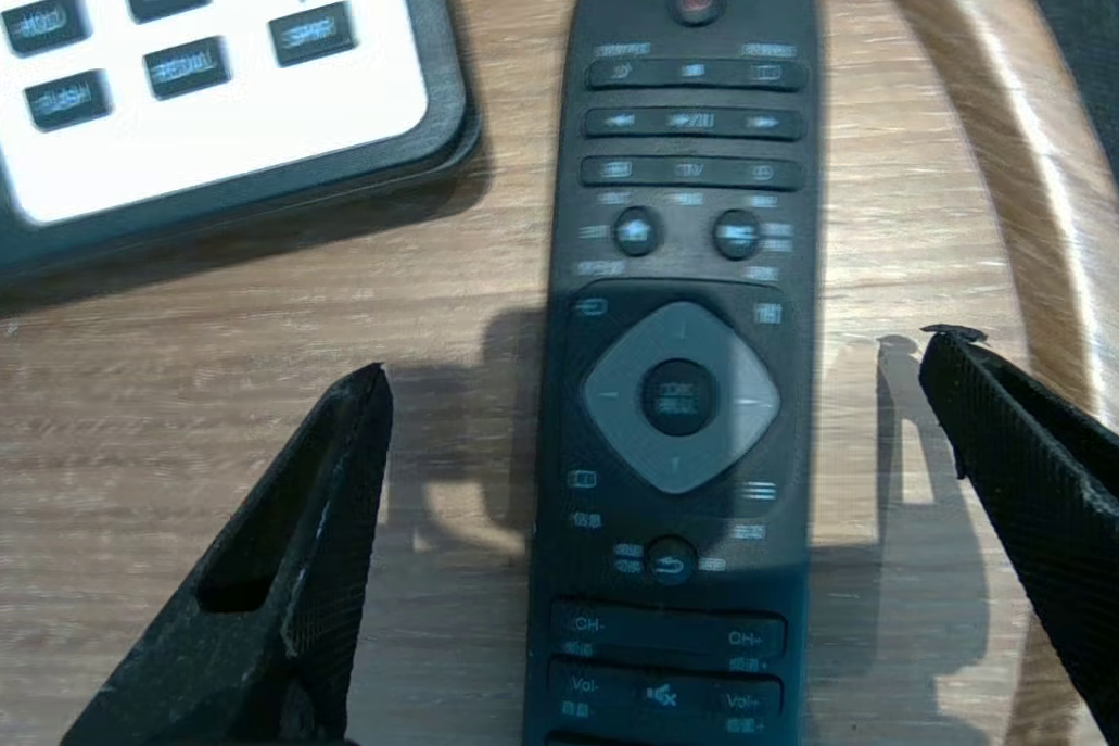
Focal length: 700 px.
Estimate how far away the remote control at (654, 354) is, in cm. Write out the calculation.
Physical span ≈ 4.6 cm
Edge pixels: (546, 349), (814, 362)
Span in pixels = √((814 − 546)² + (362 − 349)²) = 268 px
Depth = focal length × physical span ÷ span in pixels = 700 × 4.6 ÷ 268 = 12.0 cm
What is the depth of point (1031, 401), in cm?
8.6
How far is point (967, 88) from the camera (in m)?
0.132
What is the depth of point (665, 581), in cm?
11.9
